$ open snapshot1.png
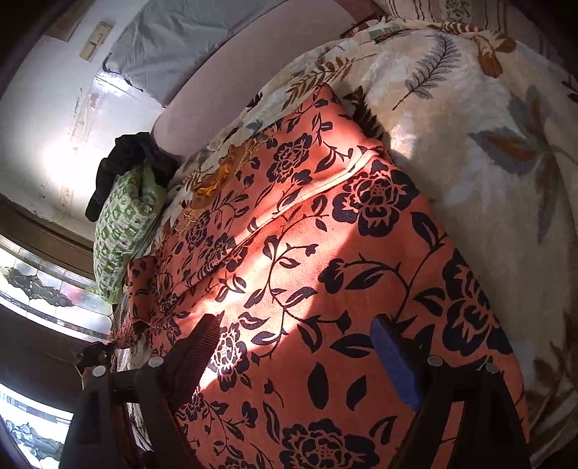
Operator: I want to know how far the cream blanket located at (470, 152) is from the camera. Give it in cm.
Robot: The camera is 12.2 cm from the cream blanket located at (470, 152).
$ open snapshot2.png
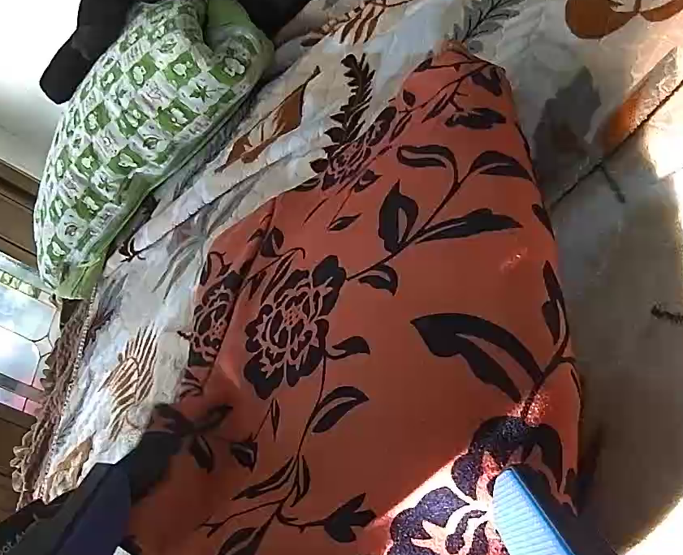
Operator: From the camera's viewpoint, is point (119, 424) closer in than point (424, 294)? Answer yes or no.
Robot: No
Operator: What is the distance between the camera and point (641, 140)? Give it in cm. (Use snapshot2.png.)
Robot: Maybe 20.9 cm.
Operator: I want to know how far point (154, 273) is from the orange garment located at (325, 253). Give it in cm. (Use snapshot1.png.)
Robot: It's about 42.7 cm.
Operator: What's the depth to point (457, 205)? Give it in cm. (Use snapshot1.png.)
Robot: 12.4 cm.
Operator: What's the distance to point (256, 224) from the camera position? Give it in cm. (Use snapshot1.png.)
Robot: 23.4 cm, roughly.
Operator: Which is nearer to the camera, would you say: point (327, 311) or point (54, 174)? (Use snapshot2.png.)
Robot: Point (327, 311), I think.
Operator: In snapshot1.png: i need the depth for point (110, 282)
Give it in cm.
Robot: It's roughly 56.5 cm from the lens.
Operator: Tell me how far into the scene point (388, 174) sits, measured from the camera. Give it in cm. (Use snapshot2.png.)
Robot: 23.6 cm.
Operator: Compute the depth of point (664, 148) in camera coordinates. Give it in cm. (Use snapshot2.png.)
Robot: Its depth is about 19.7 cm.
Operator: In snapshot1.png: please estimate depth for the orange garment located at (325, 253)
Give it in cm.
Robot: About 17.7 cm from the camera.
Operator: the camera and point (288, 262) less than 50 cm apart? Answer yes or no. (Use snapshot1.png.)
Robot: Yes
